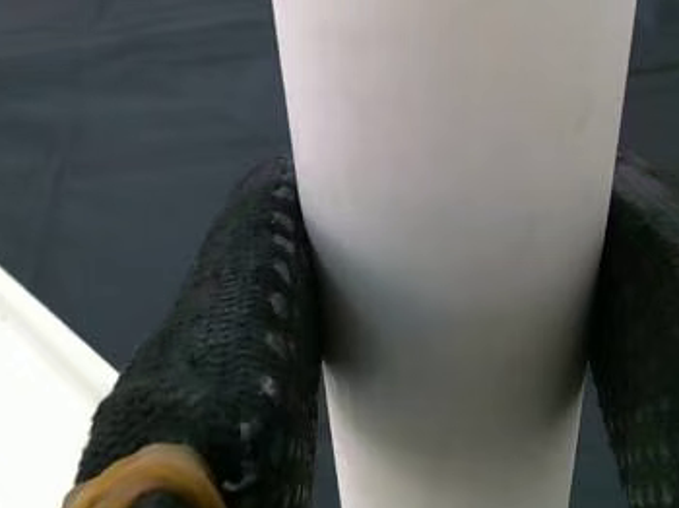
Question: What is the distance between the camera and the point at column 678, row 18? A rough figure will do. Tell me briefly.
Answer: About 0.48 m.

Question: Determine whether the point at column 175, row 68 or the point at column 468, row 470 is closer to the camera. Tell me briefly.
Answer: Should be the point at column 468, row 470.

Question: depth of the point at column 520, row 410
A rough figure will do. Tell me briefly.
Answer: Close to 0.09 m.

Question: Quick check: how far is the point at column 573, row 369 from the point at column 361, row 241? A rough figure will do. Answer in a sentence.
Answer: They're about 0.03 m apart.

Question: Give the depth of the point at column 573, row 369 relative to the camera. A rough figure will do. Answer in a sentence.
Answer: It's roughly 0.09 m from the lens.

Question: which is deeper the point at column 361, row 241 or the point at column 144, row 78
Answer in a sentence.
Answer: The point at column 144, row 78 is more distant.

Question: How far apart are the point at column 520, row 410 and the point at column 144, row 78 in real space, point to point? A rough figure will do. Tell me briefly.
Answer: Approximately 0.44 m.

